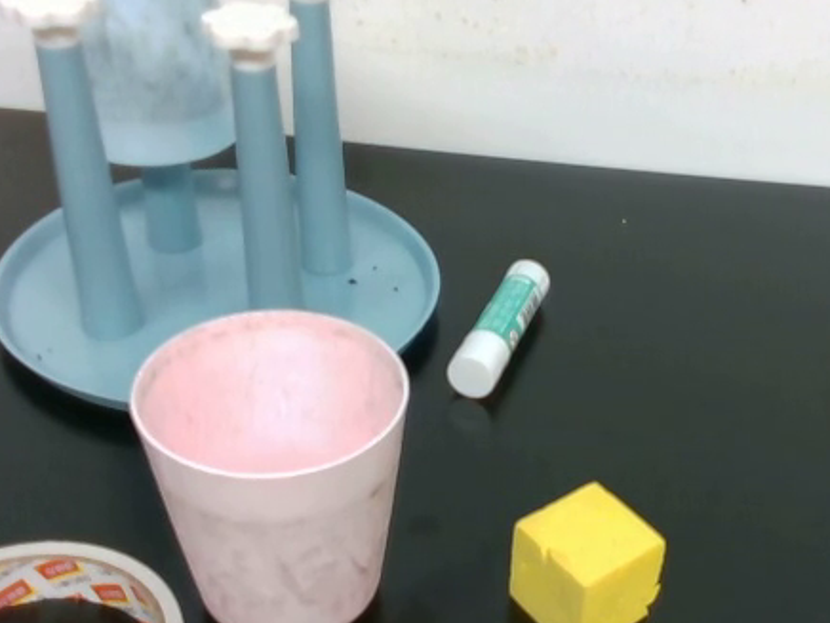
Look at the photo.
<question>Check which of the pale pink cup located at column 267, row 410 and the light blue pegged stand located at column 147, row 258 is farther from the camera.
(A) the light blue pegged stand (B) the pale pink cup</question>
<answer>(A) the light blue pegged stand</answer>
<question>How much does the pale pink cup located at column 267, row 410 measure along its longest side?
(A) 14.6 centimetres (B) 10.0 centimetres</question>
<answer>(B) 10.0 centimetres</answer>
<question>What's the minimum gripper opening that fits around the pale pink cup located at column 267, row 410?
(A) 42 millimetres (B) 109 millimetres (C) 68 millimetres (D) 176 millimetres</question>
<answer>(C) 68 millimetres</answer>
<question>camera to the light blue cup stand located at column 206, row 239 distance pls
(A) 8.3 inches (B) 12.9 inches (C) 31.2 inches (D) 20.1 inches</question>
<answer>(D) 20.1 inches</answer>
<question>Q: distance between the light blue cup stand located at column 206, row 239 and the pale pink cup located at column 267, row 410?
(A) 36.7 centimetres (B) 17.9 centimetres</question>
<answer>(B) 17.9 centimetres</answer>
